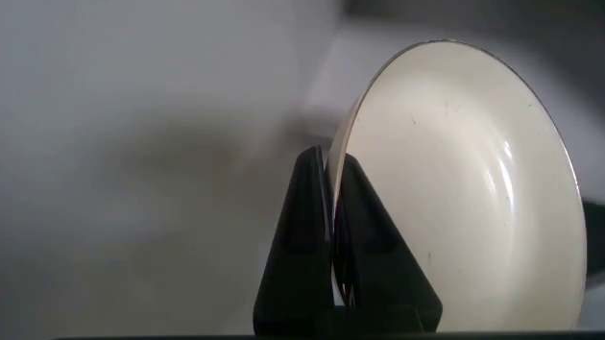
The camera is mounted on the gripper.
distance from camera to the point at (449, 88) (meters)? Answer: 0.150
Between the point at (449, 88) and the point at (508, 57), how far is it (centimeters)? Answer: 32.2
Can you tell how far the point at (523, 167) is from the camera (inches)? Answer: 6.3
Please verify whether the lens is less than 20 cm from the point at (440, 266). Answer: yes
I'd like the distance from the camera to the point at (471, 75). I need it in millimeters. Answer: 147
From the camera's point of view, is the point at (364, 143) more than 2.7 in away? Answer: yes
